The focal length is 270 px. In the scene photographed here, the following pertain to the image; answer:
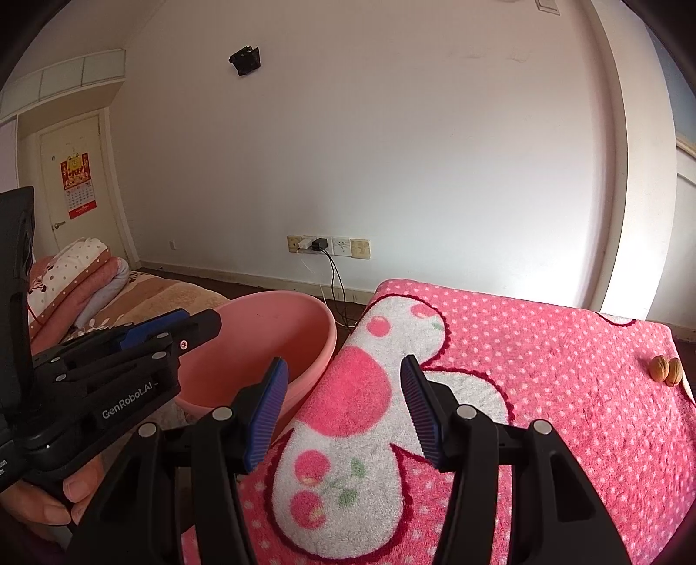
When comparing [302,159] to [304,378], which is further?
[302,159]

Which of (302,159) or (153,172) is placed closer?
(302,159)

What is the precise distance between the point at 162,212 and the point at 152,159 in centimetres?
45.7

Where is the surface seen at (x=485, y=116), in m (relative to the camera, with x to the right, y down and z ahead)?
(0.458, -0.589, 0.648)

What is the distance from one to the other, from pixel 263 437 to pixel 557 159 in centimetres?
102.4

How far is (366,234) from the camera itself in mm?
1087

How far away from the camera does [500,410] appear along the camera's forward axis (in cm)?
20.4

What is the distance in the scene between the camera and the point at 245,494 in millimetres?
154

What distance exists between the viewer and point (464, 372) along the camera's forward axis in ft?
0.831

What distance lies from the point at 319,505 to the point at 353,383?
126 mm

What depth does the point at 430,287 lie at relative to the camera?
375mm

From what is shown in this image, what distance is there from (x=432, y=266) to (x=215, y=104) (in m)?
1.370

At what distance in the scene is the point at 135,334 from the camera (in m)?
0.126

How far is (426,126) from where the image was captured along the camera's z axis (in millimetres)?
759

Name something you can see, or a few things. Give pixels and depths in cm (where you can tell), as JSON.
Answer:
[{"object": "pink blanket", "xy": [544, 370], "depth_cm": 22.7}, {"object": "walnuts", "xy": [667, 370]}]

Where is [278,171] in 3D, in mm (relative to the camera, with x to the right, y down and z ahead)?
(-309, -566, 1110)

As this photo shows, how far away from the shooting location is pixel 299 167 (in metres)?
1.056

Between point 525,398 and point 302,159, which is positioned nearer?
point 525,398
